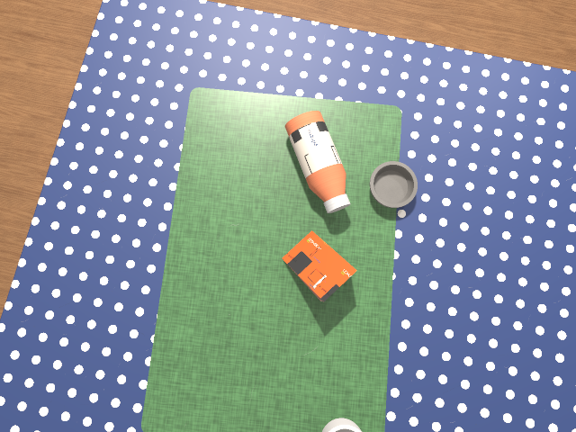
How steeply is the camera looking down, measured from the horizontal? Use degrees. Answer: 81
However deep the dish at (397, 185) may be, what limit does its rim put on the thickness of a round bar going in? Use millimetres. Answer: 50
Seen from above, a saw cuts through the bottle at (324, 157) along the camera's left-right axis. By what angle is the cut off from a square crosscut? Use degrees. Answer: 23
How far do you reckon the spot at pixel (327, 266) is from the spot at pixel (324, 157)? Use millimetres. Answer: 128
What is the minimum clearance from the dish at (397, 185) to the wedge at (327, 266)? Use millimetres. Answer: 82
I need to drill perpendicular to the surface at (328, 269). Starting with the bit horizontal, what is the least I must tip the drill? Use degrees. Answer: 53
